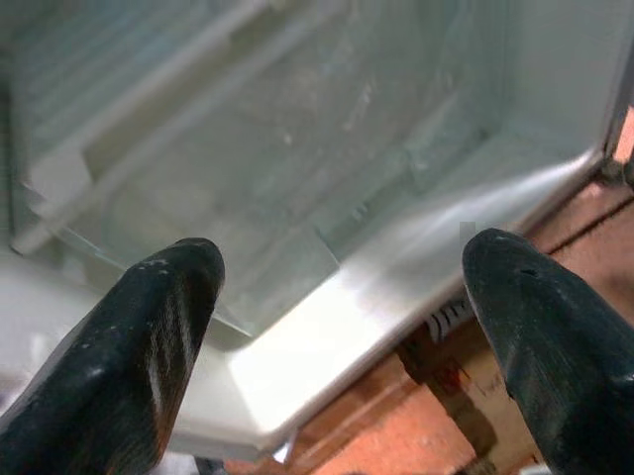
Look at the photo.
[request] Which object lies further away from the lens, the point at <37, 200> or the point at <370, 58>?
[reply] the point at <370, 58>
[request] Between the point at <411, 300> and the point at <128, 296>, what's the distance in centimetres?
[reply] ~31.6 cm
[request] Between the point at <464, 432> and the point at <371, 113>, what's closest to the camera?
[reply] the point at <371, 113>
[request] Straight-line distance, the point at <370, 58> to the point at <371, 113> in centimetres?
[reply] ~4.5 cm
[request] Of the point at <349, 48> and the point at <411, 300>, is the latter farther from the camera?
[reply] yes
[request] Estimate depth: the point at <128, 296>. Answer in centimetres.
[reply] ~6.6 cm
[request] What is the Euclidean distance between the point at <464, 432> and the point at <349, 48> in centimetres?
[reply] ~45.2 cm
